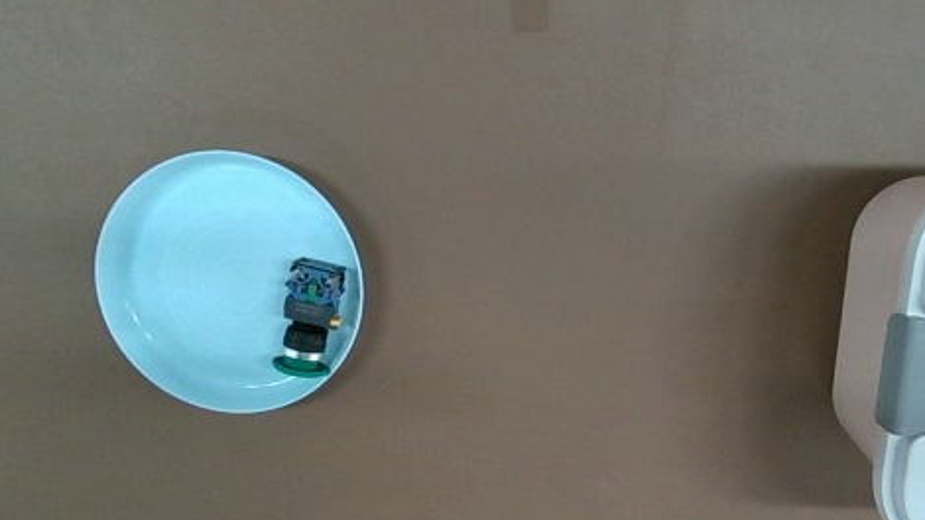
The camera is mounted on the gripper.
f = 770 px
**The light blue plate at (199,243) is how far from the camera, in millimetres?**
534 millimetres from the camera.

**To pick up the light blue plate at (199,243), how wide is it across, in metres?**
The light blue plate at (199,243): about 0.19 metres.

